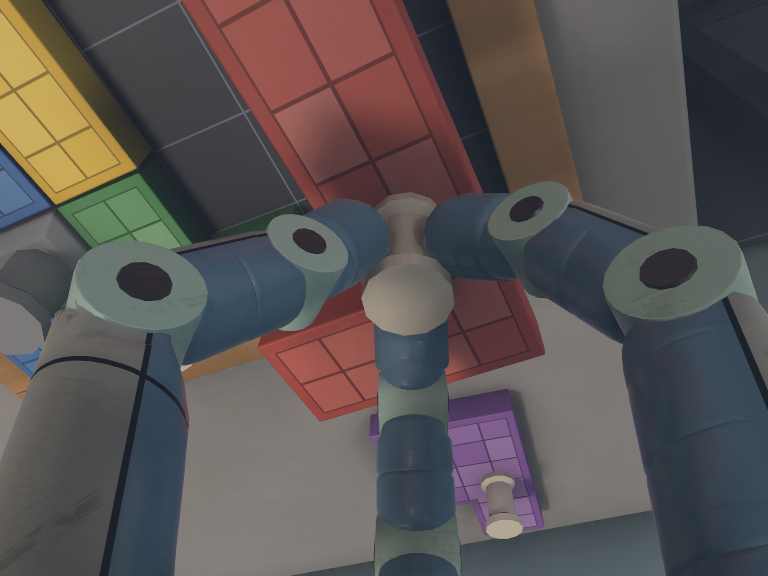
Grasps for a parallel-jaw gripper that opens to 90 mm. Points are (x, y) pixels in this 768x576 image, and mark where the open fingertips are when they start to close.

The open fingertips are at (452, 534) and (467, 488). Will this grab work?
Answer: No

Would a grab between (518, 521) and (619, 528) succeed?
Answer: No

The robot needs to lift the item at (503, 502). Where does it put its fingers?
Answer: [[465, 486], [536, 495]]

